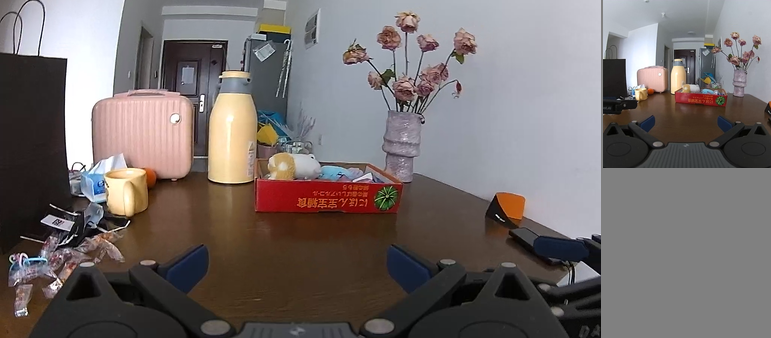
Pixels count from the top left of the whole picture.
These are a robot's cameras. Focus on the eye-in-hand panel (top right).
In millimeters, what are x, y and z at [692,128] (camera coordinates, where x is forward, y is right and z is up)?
(323, 21, -162)

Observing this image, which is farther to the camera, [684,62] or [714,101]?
[684,62]

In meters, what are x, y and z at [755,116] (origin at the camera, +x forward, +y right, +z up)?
(0.383, 0.353, -0.160)

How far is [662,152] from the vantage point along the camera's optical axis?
46 millimetres

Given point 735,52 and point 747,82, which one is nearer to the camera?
point 747,82

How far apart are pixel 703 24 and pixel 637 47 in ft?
8.269

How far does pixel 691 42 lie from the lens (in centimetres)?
493.0

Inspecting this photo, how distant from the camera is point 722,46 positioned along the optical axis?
2201mm

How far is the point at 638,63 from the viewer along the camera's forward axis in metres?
3.091

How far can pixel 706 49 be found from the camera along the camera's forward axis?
3.273m

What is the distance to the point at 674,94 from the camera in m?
0.844

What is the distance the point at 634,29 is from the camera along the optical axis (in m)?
2.935

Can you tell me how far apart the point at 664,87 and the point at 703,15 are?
2.661 metres

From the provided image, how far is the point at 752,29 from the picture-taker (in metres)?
0.742

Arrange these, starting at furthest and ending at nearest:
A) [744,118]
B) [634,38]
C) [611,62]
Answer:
[634,38] > [611,62] > [744,118]

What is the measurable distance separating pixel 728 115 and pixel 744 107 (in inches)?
7.33

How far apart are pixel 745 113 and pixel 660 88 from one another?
72.4 centimetres
